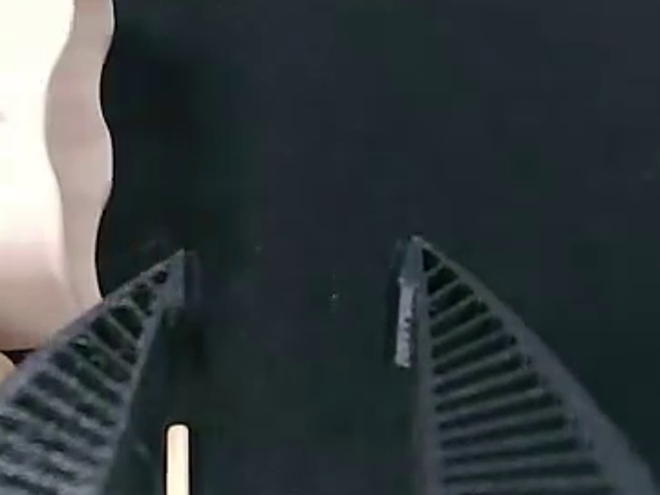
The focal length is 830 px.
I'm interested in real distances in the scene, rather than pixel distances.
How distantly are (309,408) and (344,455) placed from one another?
1.6cm

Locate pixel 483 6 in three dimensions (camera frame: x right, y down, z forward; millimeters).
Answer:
(60, -94, 322)

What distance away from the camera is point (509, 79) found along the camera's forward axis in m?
0.305

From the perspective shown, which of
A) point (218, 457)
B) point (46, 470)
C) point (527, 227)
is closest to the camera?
point (46, 470)

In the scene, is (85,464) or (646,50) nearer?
(85,464)

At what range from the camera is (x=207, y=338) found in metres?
0.247

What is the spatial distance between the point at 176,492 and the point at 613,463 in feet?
0.504

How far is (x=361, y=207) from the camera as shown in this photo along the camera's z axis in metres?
0.273

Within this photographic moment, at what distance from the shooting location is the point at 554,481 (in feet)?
0.308

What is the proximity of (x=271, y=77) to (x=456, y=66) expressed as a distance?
69 millimetres

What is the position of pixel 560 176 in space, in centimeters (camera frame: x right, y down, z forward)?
(7.8, -2.4, 28.7)

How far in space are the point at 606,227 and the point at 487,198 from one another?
0.126 ft

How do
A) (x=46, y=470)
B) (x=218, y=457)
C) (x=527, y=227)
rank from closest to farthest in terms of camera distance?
(x=46, y=470)
(x=218, y=457)
(x=527, y=227)

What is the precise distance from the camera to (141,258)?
25.7 centimetres

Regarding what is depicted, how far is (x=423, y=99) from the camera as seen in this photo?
29.7cm

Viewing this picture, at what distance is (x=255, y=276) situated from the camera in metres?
0.258

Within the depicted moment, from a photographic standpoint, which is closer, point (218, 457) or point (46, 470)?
point (46, 470)

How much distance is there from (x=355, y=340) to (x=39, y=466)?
165 mm

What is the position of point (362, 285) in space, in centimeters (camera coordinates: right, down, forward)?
(1.0, 1.2, 26.0)

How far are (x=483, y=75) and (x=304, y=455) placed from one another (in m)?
0.153

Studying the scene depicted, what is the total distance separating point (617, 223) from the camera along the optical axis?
0.280 metres

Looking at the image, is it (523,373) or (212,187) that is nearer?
(523,373)

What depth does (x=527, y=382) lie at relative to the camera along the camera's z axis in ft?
0.355
